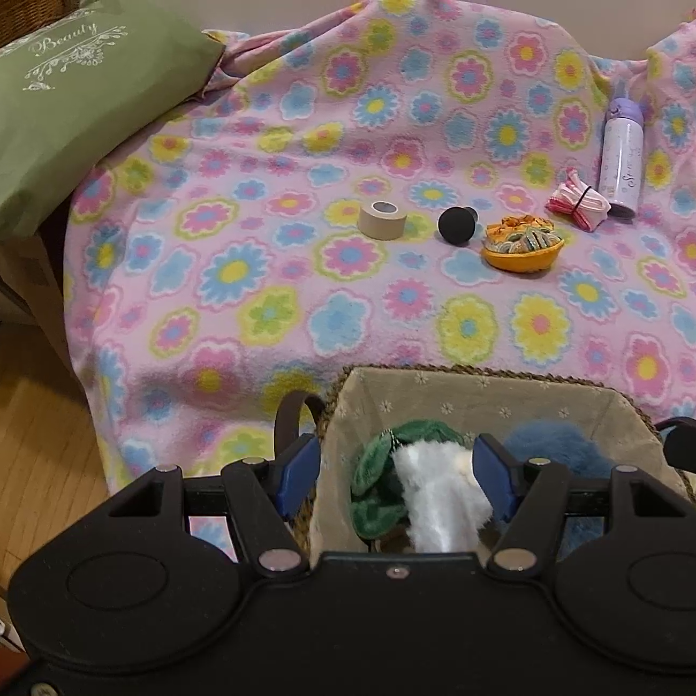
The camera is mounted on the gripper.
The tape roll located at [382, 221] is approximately 4.7 cm in width.
